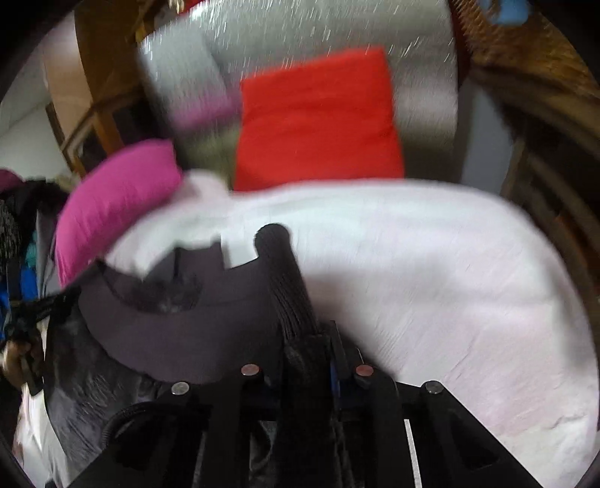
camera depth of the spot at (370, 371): 7.8 cm
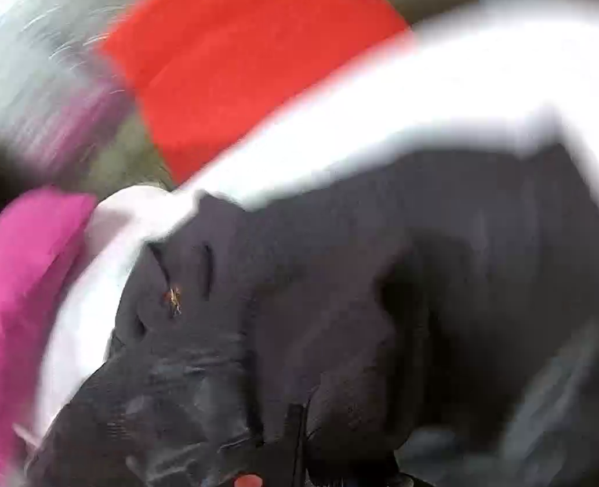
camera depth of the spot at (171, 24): 49.9 cm
